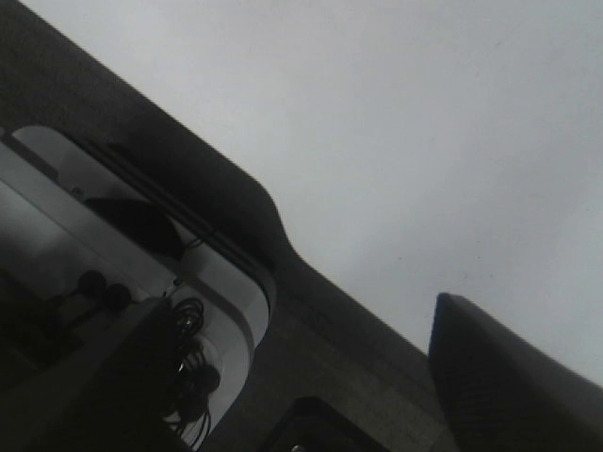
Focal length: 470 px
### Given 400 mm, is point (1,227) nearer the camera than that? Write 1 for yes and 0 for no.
0

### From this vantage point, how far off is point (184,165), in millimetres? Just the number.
1106

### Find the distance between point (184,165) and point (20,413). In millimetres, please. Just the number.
1072

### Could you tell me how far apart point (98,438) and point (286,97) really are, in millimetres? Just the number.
252

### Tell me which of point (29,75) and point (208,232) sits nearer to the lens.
point (208,232)

